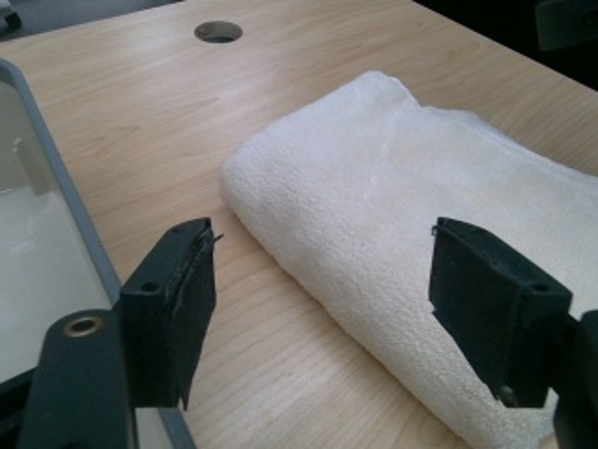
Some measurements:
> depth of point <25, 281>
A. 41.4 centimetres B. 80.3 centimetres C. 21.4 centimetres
C.
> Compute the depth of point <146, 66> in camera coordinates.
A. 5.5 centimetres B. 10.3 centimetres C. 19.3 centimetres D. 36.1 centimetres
D.
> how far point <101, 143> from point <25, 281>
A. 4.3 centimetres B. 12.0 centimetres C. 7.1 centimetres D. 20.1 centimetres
B.
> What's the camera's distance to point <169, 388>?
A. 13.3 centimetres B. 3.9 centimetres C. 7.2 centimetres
C.
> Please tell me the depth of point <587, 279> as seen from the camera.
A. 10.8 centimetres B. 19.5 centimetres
B.
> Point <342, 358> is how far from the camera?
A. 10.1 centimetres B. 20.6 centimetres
B.
